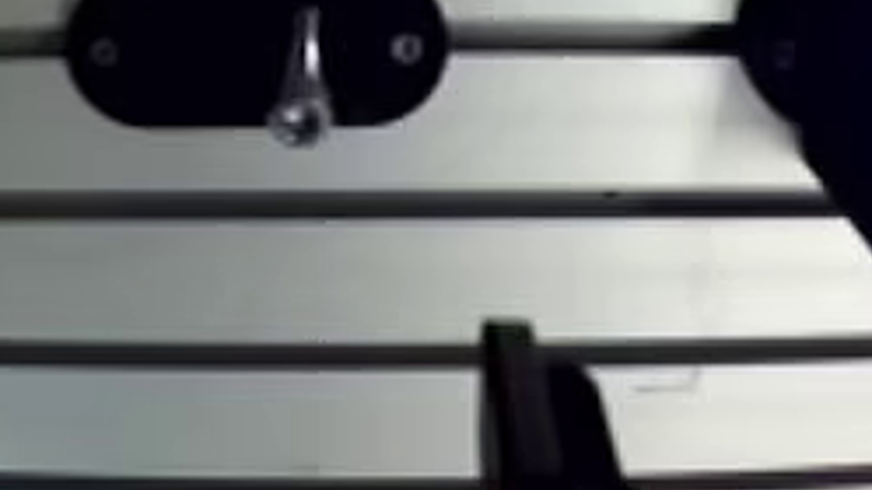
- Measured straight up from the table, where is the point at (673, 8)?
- It's 0.000 metres up.
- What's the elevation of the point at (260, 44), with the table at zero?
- Its height is 0.016 metres.
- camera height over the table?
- The camera is at 0.357 metres.
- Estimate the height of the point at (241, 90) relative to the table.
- Its height is 0.018 metres.
